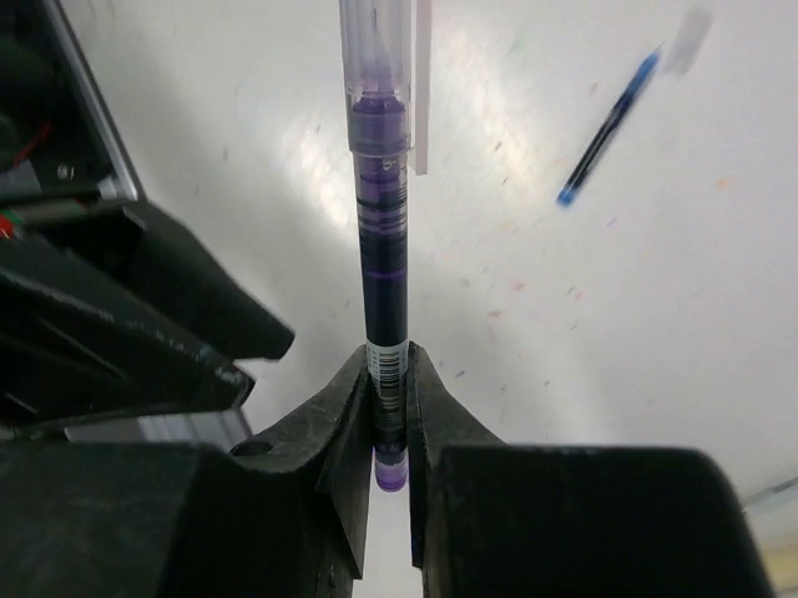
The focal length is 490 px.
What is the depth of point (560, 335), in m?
0.354
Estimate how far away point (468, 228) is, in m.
0.366
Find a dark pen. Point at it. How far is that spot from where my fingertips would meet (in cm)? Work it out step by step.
Where the fingertips would meet: at (391, 357), depth ≈ 14.9 cm
Dark pen: at (627, 99), depth ≈ 33.6 cm
Forward = object depth − fingertip depth = 33.6 − 14.9 = 18.7 cm
Right of the fingertips ≈ 15.6 cm
Down from the fingertips ≈ -15.5 cm
Distance = √(forward² + right² + down²) = √(18.7² + 15.6² + (-15.5)²) = 28.9 cm
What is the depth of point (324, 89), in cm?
38.7
